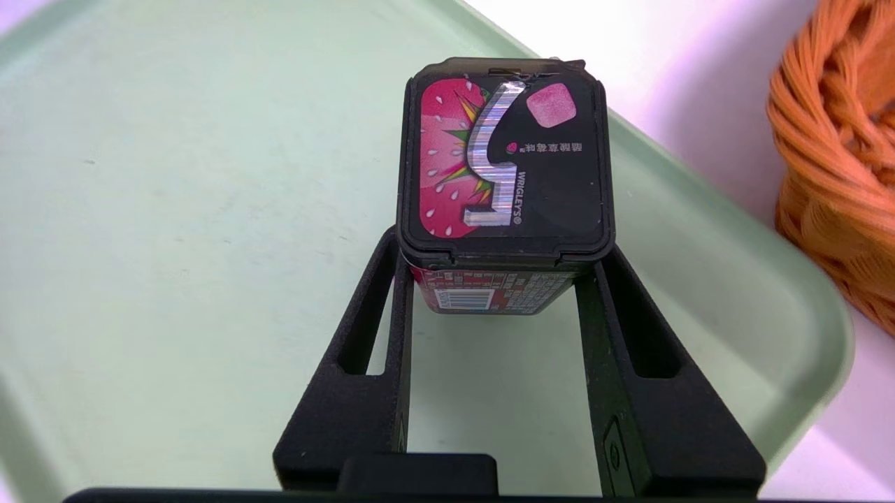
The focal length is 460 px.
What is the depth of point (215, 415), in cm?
17.7
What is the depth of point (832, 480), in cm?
15.8
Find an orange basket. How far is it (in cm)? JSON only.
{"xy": [831, 103], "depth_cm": 10.4}
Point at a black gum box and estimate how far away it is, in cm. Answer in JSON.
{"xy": [507, 222], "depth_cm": 9.6}
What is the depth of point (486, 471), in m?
0.065
